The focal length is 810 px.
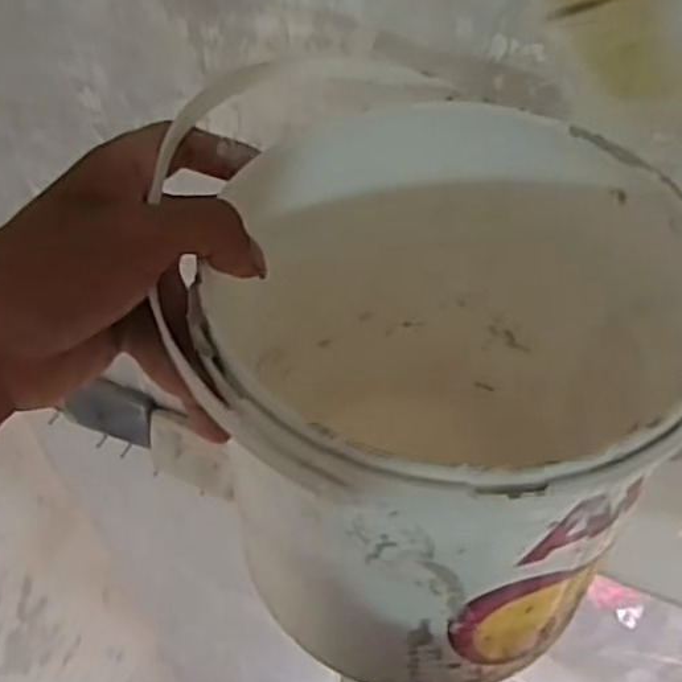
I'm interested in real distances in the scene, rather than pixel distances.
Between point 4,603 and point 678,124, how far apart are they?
1.059 meters

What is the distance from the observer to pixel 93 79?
0.494 metres

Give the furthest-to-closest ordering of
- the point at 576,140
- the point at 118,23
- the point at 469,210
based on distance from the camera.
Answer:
the point at 118,23
the point at 469,210
the point at 576,140

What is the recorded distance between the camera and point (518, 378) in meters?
0.444

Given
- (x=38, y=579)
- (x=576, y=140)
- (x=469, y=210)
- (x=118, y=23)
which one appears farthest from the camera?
(x=38, y=579)

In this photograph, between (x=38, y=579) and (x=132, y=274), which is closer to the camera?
(x=132, y=274)

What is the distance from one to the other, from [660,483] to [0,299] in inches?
17.95

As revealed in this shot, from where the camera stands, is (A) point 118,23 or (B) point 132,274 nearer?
(B) point 132,274

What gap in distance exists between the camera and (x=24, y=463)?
1018mm

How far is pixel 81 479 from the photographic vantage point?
115.4 centimetres

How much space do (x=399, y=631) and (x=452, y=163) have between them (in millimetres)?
192

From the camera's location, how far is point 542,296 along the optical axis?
39.5cm

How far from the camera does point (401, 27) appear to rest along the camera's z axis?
386mm

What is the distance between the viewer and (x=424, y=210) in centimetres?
37.3

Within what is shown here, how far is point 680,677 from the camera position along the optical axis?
7.382 feet

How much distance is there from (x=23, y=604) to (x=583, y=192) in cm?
107.8

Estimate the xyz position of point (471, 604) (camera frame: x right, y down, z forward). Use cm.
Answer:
(4.6, 9.5, 29.5)

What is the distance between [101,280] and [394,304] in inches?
8.22

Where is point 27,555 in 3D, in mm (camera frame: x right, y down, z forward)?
(-442, 302, 1112)

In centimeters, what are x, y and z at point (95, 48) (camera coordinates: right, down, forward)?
(-14.7, -17.5, 47.4)

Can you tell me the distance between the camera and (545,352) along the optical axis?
420mm

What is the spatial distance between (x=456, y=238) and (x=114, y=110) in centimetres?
25.5

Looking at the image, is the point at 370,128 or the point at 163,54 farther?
the point at 163,54
